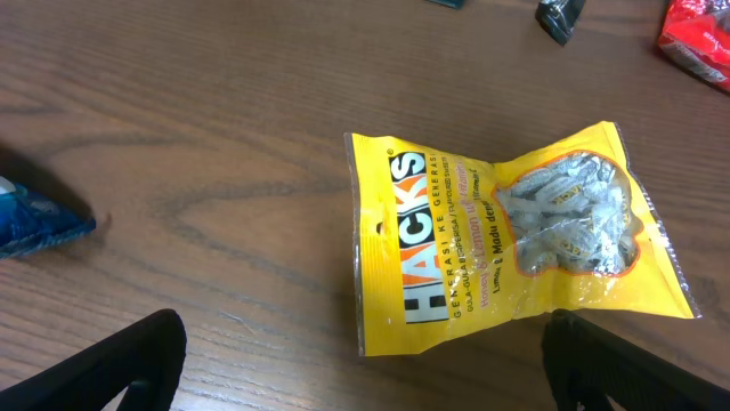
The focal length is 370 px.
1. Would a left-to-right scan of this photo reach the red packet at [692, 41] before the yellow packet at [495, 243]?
No
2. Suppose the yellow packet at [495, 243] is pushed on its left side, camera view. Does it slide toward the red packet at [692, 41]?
Yes
